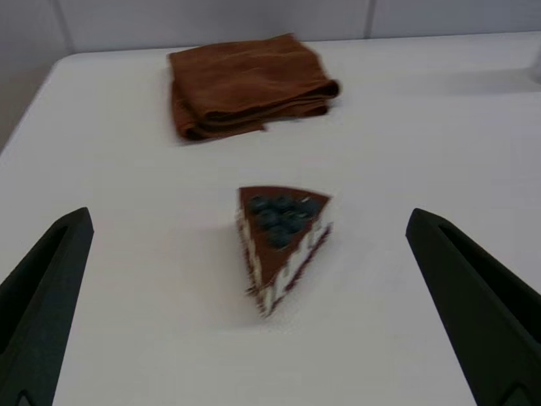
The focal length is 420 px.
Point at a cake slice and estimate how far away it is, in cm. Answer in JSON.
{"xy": [283, 217], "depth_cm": 29.0}
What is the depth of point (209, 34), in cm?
56.5
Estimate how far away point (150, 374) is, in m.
0.274
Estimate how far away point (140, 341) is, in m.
0.290
